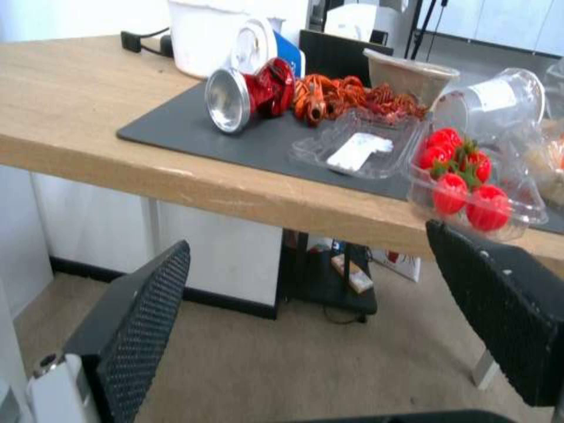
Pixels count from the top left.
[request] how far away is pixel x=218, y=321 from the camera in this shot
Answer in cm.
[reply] It's 106.6 cm away.
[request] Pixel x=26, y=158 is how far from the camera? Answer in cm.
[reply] That's 22.7 cm.
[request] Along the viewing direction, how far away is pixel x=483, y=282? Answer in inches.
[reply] About 3.3 in.
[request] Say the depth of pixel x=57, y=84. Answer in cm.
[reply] 34.6 cm or so.
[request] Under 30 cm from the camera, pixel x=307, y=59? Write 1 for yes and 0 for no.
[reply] 0
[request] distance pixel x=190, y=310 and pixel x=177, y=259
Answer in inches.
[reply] Around 41.5 in, point to point.
